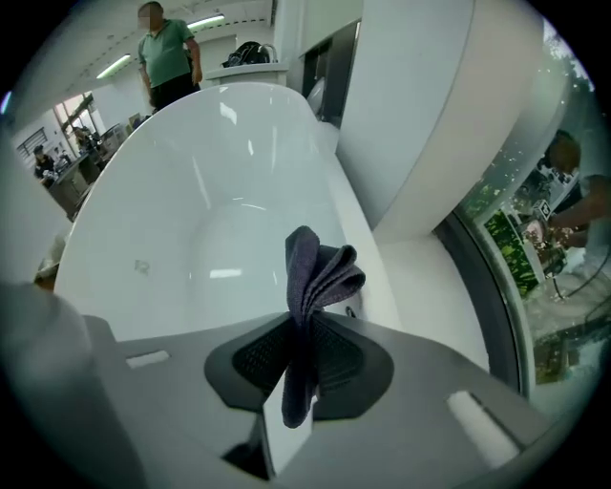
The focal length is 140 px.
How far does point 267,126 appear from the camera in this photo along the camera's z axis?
478mm

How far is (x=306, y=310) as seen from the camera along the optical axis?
0.103 meters

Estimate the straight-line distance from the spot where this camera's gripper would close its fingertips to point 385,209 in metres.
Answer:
0.174

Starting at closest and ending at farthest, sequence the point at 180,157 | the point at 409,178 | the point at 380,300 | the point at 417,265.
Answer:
the point at 380,300 → the point at 409,178 → the point at 417,265 → the point at 180,157

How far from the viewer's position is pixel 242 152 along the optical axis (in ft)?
1.899

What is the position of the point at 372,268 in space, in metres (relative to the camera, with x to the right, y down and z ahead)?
(0.063, 0.025, 0.124)

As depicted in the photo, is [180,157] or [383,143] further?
[180,157]

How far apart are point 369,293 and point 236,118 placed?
80.3cm

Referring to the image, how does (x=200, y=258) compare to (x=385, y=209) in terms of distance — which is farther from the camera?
(x=200, y=258)

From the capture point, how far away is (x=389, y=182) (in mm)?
169

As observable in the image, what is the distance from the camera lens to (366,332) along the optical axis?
67 millimetres

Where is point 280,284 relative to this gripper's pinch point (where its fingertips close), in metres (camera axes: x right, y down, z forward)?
(-0.079, 0.100, 0.396)

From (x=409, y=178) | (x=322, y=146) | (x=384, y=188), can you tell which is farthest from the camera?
(x=322, y=146)

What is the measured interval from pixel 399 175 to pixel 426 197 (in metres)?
0.059

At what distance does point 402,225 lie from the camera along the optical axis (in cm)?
22.6

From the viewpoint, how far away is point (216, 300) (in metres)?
0.469

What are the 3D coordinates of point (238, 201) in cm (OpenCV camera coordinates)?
(-34.1, -20.9, 69.5)

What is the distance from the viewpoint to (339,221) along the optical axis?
15.3 centimetres

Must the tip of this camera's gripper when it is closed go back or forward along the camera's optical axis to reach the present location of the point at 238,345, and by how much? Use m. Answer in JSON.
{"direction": "back", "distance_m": 0.051}

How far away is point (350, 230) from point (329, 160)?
123 millimetres

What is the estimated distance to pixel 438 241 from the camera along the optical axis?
0.297m

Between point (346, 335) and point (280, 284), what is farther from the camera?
point (280, 284)

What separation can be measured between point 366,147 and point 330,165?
0.234 ft

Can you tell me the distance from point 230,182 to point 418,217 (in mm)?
758

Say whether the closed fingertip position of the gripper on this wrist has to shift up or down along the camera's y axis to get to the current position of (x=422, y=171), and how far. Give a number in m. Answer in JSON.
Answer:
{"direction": "up", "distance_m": 0.132}

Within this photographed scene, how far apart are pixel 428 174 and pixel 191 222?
84.3 cm

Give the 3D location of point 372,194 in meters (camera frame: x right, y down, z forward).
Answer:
(0.106, -0.073, 0.206)
